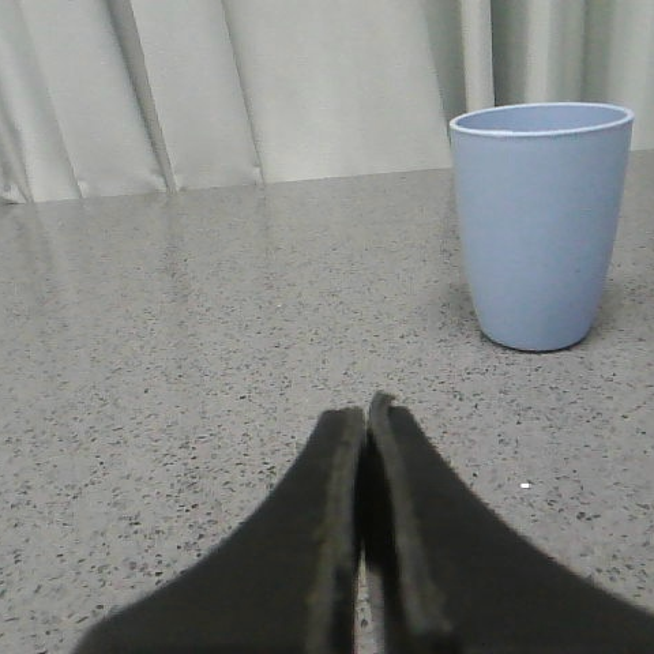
the blue cup size along longest axis:
12.1 cm.
grip width for the blue cup:
6.9 cm.
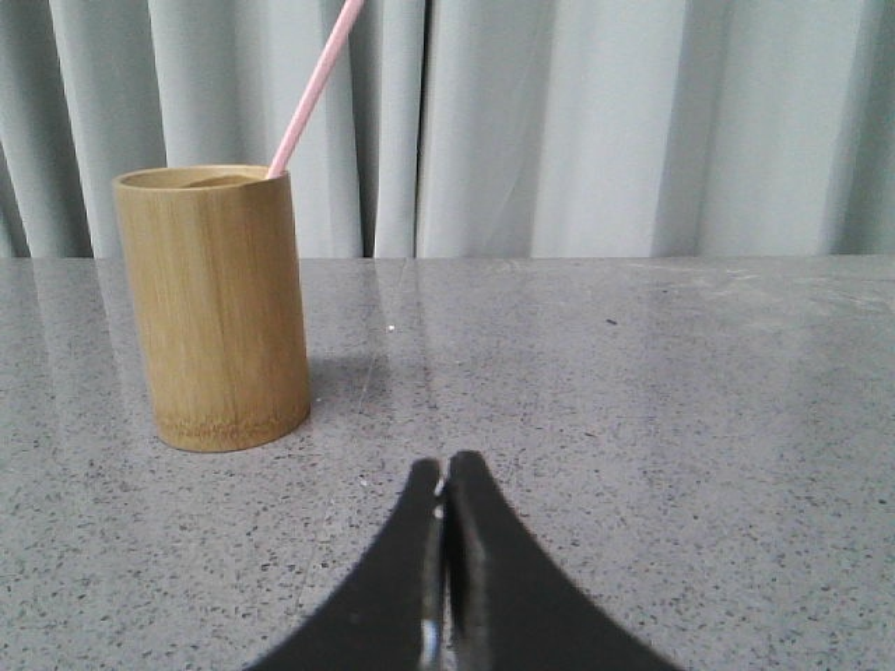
the bamboo cup size along longest axis:
14.9 cm.
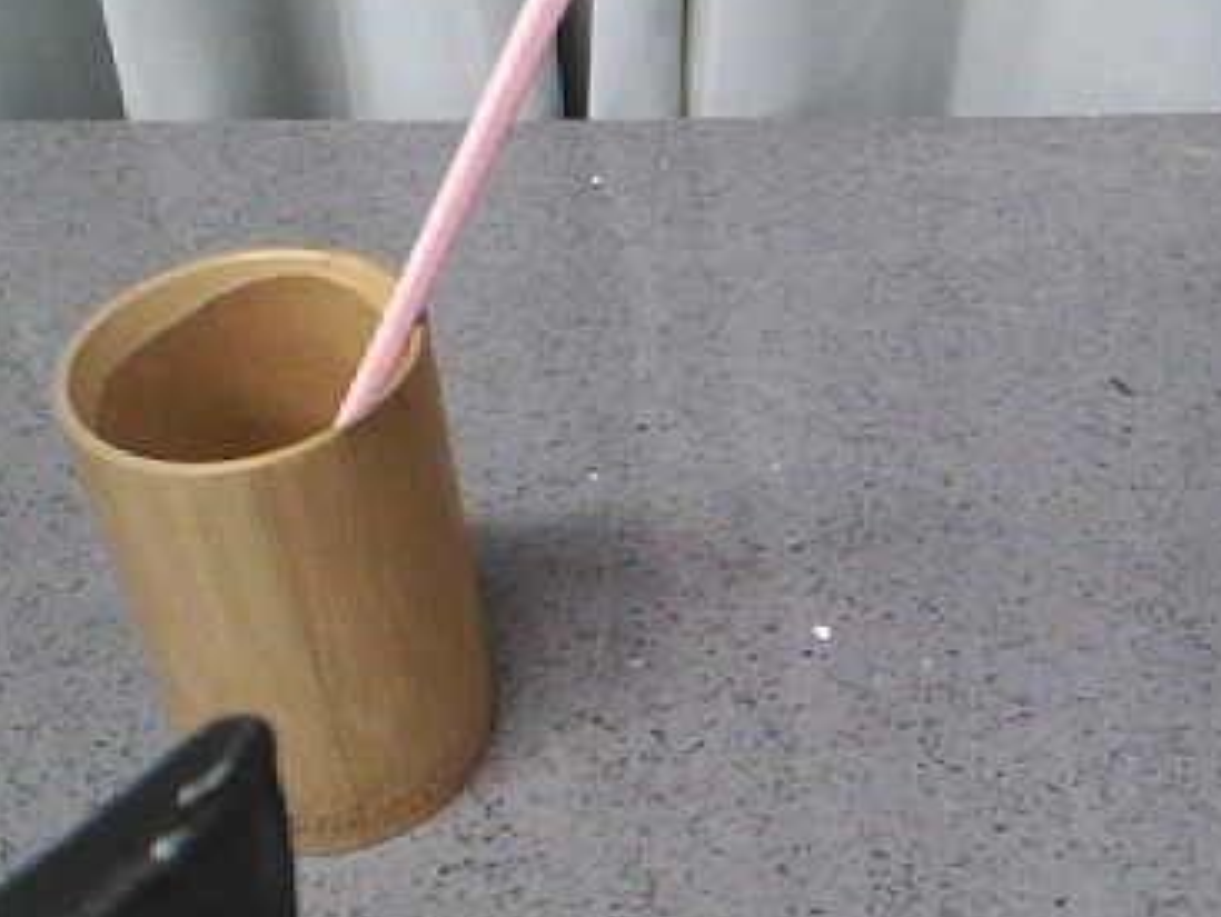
the bamboo holder size along longest axis:
14.8 cm.
